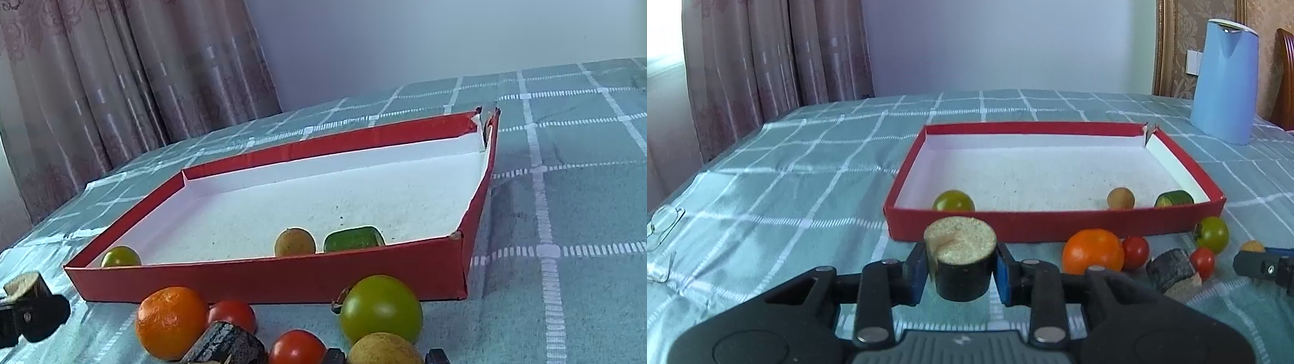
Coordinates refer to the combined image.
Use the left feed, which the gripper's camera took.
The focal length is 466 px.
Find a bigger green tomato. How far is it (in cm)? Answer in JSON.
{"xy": [381, 309], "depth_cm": 18.7}
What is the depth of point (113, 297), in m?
0.30
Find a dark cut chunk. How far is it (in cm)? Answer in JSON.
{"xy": [225, 362], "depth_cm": 17.9}
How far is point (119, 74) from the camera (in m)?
0.95
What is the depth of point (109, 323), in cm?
28.3
